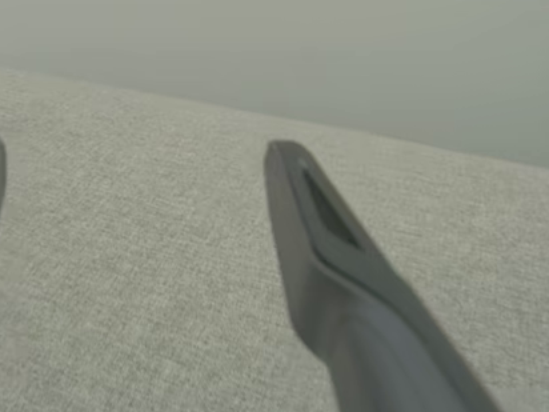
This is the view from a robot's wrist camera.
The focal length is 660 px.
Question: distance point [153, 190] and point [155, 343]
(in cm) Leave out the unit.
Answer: 8.5

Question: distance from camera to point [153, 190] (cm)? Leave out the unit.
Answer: 28.9

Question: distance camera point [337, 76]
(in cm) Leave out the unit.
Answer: 54.3

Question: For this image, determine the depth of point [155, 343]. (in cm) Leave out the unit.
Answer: 22.2

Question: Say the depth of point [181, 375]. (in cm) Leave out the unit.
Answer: 21.3

